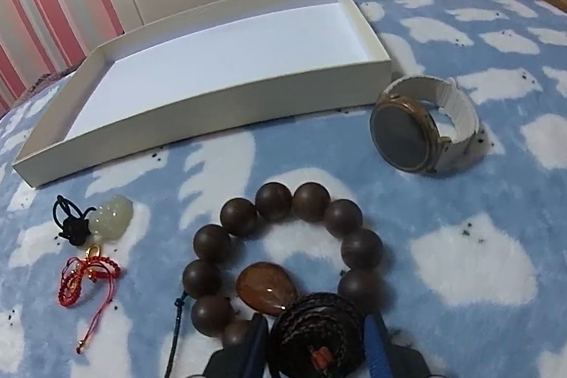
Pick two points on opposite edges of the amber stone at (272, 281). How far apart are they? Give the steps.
Actual span ≈ 2.3 cm
Edges: (248, 306), (285, 269)
Span in the image = sqrt((285 - 248)^2 + (306 - 269)^2) = 52 px
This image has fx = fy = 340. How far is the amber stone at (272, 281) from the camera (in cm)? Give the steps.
Distance from the camera = focal length * actual span / span in the image = 340 * 2.3 / 52 = 15.0 cm
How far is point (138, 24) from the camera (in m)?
0.892
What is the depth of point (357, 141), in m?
0.202
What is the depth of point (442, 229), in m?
0.158
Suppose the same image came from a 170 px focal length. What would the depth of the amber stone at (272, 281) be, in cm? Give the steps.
Distance from the camera = focal length * actual span / span in the image = 170 * 2.3 / 52 = 7.5 cm
